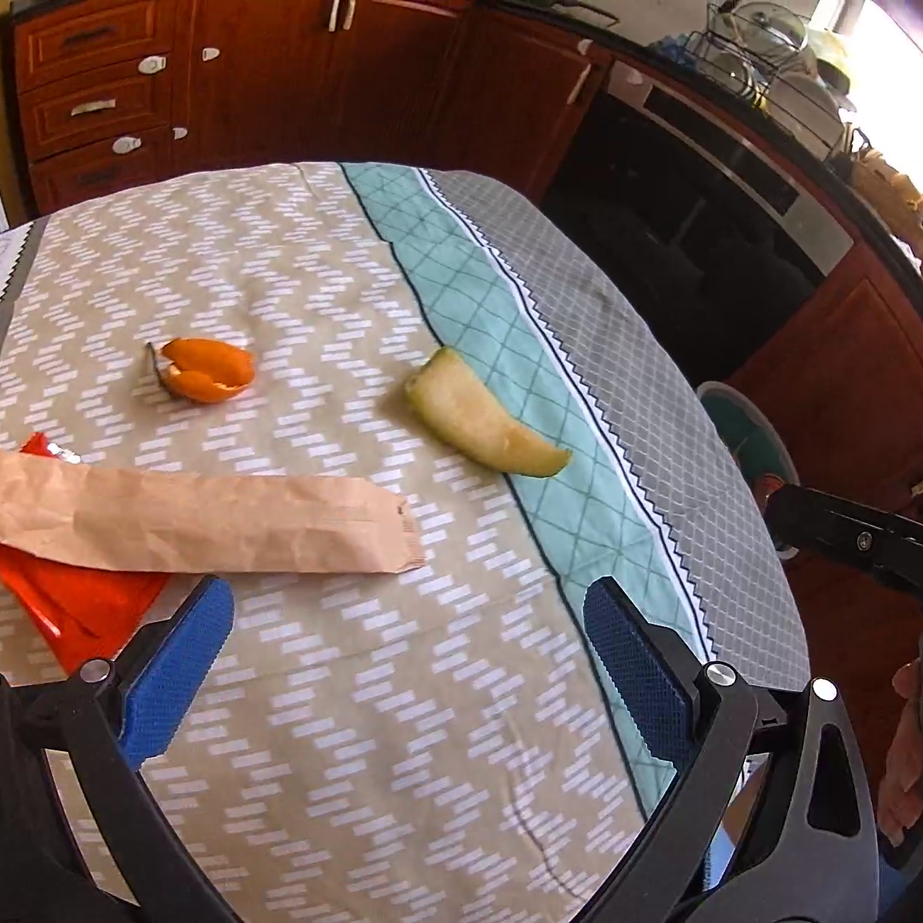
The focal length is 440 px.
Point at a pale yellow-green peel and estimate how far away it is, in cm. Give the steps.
Location: (483, 419)
Edge pixels: (417, 369), (541, 478)
Size in pixels = sqrt((541 - 417)**2 + (478 - 369)**2) = 165 px
True size ~ 8.5 cm
Distance = focal length * true size / size in pixels = 440 * 8.5 / 165 = 22.7 cm
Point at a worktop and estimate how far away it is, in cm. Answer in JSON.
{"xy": [348, 711], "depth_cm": 15.2}
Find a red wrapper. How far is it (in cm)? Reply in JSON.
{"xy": [71, 604], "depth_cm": 11.4}
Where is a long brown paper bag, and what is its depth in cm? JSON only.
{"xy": [177, 519], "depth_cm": 13.8}
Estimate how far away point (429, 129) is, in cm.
107.9
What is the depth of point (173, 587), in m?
0.157
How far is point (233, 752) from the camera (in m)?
0.132
